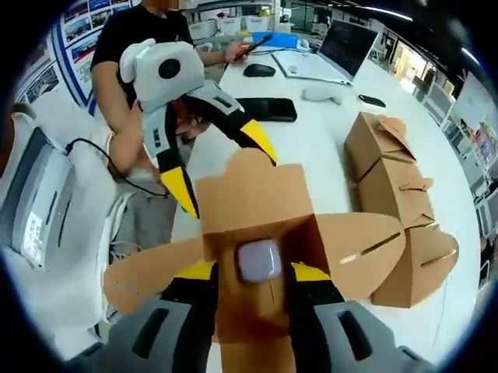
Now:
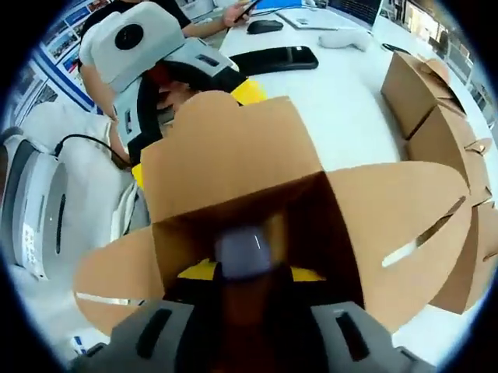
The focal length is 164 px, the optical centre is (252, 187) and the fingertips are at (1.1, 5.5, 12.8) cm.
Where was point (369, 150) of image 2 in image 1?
[325, 191]
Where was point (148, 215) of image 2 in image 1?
[138, 227]
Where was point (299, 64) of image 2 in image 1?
[281, 117]
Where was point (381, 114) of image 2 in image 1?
[339, 162]
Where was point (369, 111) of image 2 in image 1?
[331, 159]
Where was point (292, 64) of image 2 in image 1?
[275, 116]
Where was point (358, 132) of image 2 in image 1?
[319, 177]
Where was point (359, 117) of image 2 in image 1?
[321, 165]
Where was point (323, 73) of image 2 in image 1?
[300, 125]
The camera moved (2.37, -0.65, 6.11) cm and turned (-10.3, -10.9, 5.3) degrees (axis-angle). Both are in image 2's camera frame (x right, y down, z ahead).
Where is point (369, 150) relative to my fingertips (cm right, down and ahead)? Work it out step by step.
Same point in image 1: (325, 191)
Lens distortion: too large to triangulate
Estimated depth ≈ 14.3 cm
Right of the camera ≈ 12.8 cm
Down from the camera ≈ -4.1 cm
From the fingertips = (right, down, depth) − fingertips = (12.8, -4.1, 14.3) − (1.1, 5.5, 12.8) = (11.7, -9.6, 1.5) cm
Would closing now pinch that exact spot? no
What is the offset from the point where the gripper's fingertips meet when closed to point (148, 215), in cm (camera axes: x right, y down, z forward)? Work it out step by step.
Same point in image 1: (138, 227)
Lens distortion: too large to triangulate
Estimated depth ≈ 27.7 cm
Right of the camera ≈ -20.7 cm
Down from the camera ≈ 5.6 cm
From the fingertips = (right, down, depth) − fingertips = (-20.7, 5.6, 27.7) − (1.1, 5.5, 12.8) = (-21.8, 0.1, 14.9) cm
Would closing now pinch that exact spot? no
